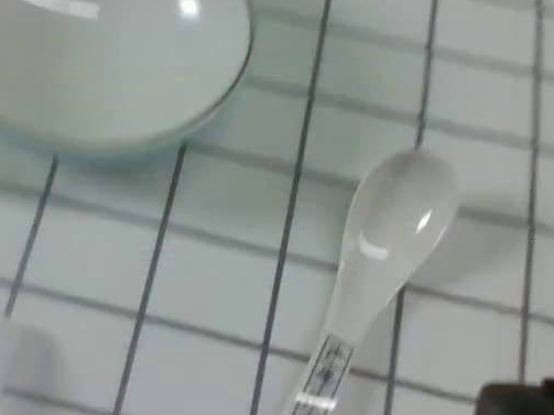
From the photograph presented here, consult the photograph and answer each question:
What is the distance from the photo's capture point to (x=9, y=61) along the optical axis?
396 millimetres

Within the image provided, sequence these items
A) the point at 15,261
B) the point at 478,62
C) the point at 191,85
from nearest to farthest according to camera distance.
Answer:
the point at 15,261 < the point at 191,85 < the point at 478,62

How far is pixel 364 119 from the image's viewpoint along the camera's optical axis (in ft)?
1.43

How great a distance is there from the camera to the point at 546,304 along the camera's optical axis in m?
0.41

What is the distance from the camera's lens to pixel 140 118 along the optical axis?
409 millimetres

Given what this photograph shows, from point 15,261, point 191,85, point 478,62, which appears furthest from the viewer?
point 478,62

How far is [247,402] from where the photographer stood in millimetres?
367

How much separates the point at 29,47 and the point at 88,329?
0.12 m

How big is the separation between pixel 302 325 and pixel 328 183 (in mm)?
65

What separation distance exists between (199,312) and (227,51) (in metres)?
0.11

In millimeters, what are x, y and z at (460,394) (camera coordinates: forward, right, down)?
(386, 69, 70)

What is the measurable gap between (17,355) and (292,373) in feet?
0.34

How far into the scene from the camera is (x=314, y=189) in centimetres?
41.4

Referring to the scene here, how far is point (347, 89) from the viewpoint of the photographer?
17.36 inches

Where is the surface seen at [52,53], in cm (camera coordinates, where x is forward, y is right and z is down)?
(40.9, -9.3, -6.4)

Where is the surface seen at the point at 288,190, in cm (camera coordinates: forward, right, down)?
(41.1, 0.4, -0.7)

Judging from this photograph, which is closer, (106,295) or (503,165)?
(106,295)

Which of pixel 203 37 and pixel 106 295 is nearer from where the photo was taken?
pixel 106 295

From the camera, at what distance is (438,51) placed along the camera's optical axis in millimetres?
461

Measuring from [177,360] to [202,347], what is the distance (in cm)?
1.1

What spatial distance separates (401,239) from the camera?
392 millimetres

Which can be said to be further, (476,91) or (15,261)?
(476,91)
